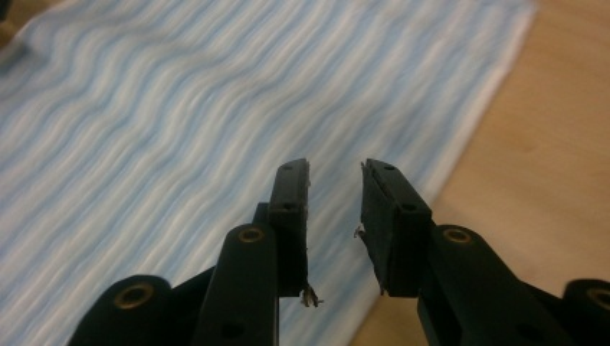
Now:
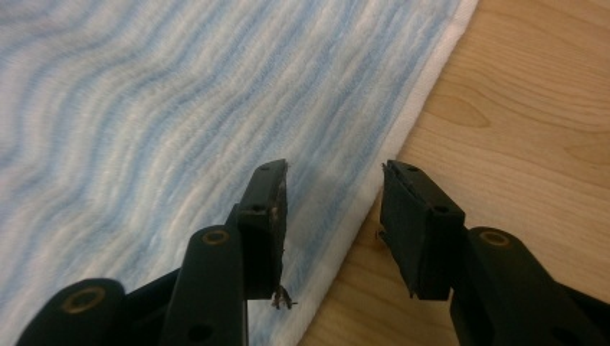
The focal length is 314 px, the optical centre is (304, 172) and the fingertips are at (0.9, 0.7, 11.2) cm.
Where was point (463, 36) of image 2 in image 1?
[509, 75]
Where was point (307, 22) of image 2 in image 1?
[383, 58]
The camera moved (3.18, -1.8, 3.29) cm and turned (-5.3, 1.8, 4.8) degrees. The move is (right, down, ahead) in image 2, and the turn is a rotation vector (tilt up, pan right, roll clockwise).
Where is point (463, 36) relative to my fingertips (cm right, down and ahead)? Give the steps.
Same point in image 1: (509, 75)
Lens distortion: small
Without the rotation = (509, 75) rotated by (5.3, -1.8, -4.8) degrees = (492, 28)
Shift in x = 492 − 463 = 29 px
Pixels from centre = 492 − 304 = 188 px
Depth = (focal length × move right − pixels from centre × move ahead) ÷ shift = (314 × 3.18 − 188 × 3.29) ÷ 29 = (998.52 − 618.52) ÷ 29 = 380 ÷ 29 = 13.1 cm
Right of the camera = (x − centre x) × depth ÷ focal length = (463 − 304) × 13.1 ÷ 314 = 6.6 cm
Down from the camera = (y − centre y) × depth ÷ focal length = (36 − 172) × 13.1 ÷ 314 = -5.7 cm
From the fingertips = (right, down, depth) − fingertips = (6.6, -5.7, 13.1) − (0.9, 0.7, 11.2) = (5.7, -6.4, 1.9) cm
Between the fingers? no
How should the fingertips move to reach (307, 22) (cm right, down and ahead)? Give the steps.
Same point in image 1: (383, 58)
Lens distortion: small
Without the rotation = (383, 58) rotated by (5.3, -1.8, -4.8) degrees = (364, 19)
Shift in x = 364 − 307 = 57 px
Pixels from centre = 364 − 304 = 60 px
Depth = (focal length × move right − pixels from centre × move ahead) ÷ shift = (314 × 3.18 − 60 × 3.29) ÷ 57 = (998.52 − 197.4) ÷ 57 = 801.12 ÷ 57 = 14.1 cm
Right of the camera = (x − centre x) × depth ÷ focal length = (307 − 304) × 14.1 ÷ 314 = 0.1 cm
Down from the camera = (y − centre y) × depth ÷ focal length = (22 − 172) × 14.1 ÷ 314 = -6.7 cm
From the fingertips = (right, down, depth) − fingertips = (0.1, -6.7, 14.1) − (0.9, 0.7, 11.2) = (-0.8, -7.4, 2.9) cm
Between the fingers? no
